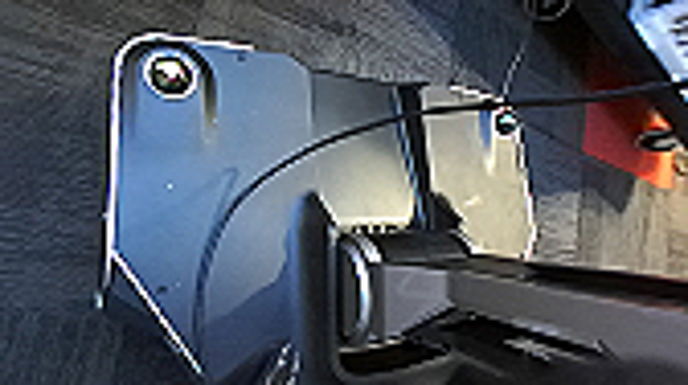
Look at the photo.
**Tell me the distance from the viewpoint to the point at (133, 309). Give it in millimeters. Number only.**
385

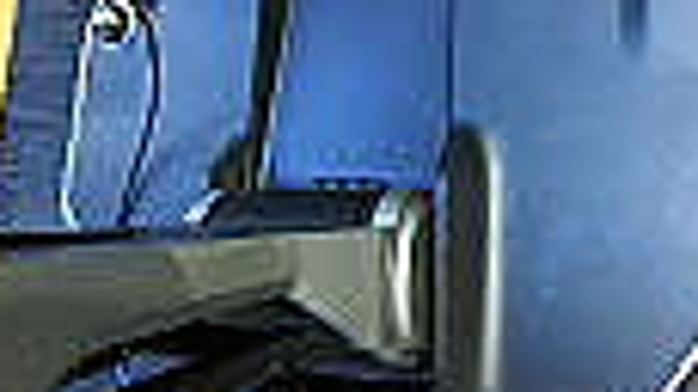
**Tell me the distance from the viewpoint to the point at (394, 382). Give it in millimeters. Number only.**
443

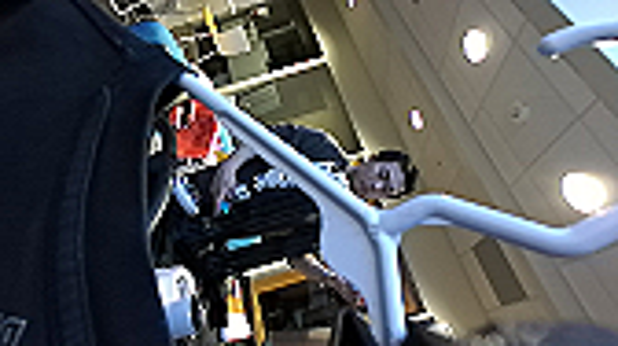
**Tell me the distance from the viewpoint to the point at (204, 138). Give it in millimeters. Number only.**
1907

